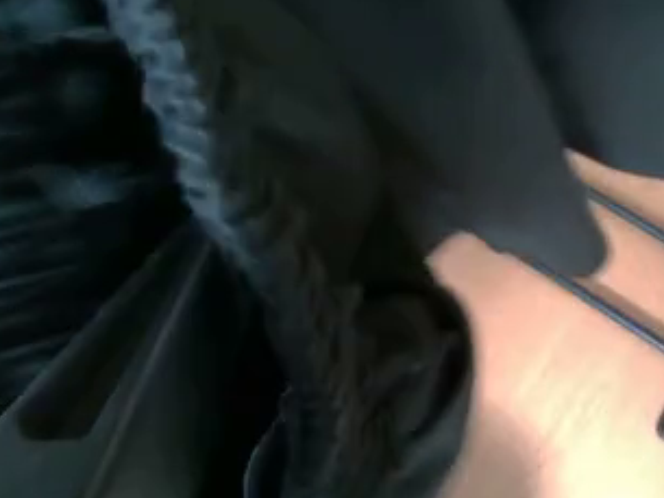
Q: Kindly provide the distance between pixel (575, 351) and pixel (599, 494).
(1) 10.7 cm (2) 23.3 cm
A: 2
Q: distance from camera to pixel (510, 285)?
(1) 59.1 cm (2) 122.1 cm
A: 2
Q: Depth reading at pixel (638, 403)?
(1) 109.8 cm (2) 210.0 cm
A: 1
Q: how far is it pixel (638, 403) to pixel (469, 277)
(1) 21.1 cm (2) 35.9 cm
A: 2
Q: Looking at this photo, what's the depth of pixel (575, 351)?
(1) 215.2 cm (2) 401.4 cm (3) 115.4 cm
A: 3
